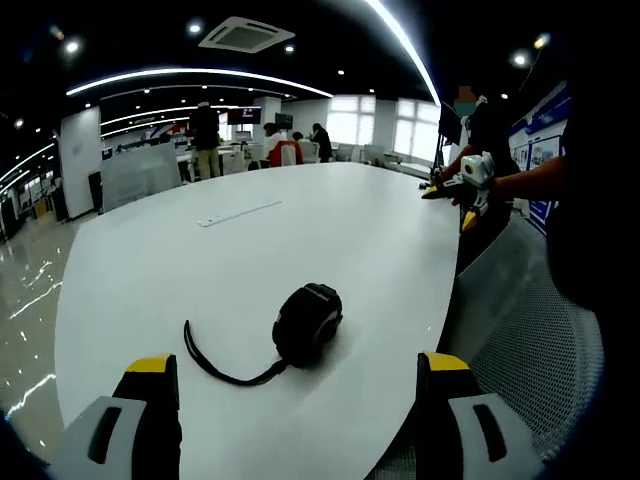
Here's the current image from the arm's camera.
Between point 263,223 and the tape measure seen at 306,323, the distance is 0.411 meters.
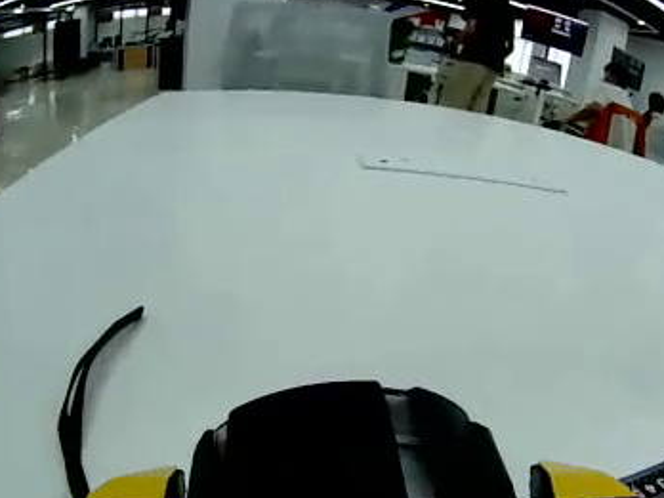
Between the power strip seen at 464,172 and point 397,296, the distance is 0.313 meters.
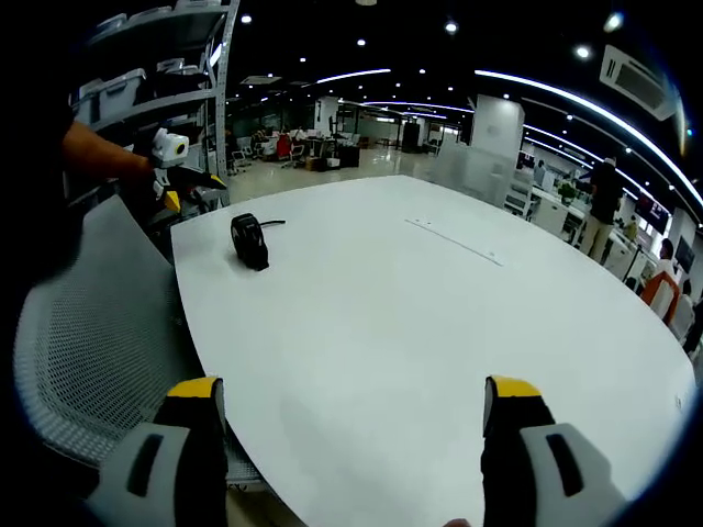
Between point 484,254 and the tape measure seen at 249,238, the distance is 0.536 meters.
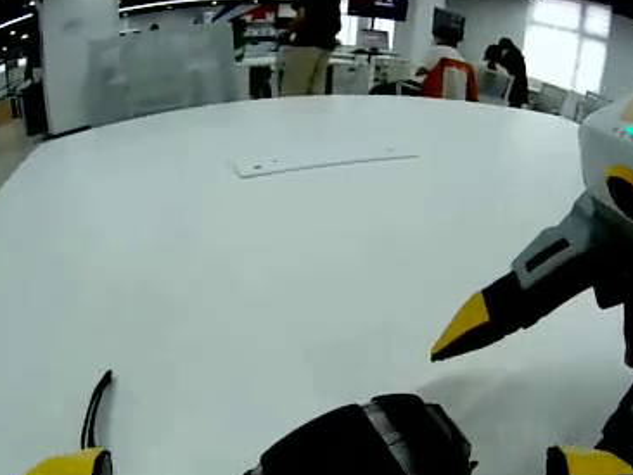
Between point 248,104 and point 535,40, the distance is 6.542 meters.
